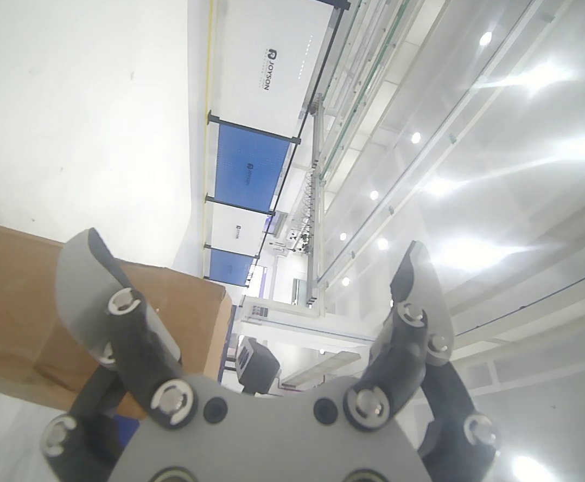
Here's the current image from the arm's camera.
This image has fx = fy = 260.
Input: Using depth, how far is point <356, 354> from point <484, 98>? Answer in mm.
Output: Just about 5633 mm.
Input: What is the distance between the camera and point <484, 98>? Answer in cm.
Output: Somewhere near 336.9 cm.
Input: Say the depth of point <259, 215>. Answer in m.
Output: About 4.103 m.
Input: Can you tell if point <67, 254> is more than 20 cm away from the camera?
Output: no
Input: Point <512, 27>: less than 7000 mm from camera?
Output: yes
